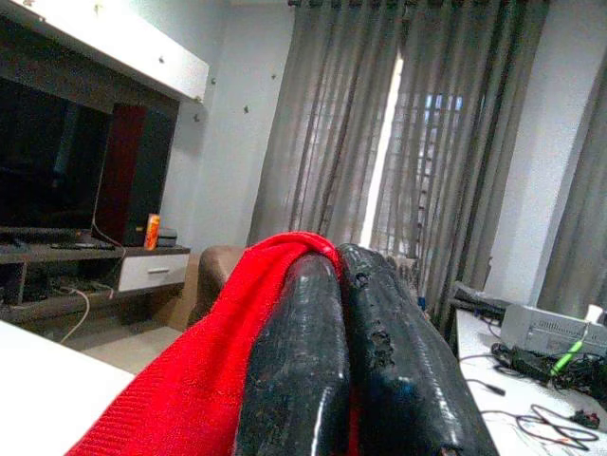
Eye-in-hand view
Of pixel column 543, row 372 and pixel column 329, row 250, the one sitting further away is pixel column 543, row 372.
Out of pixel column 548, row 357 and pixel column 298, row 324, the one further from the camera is pixel column 548, row 357.
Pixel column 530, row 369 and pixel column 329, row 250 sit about 128cm from each other.
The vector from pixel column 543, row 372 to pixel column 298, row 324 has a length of 130cm.
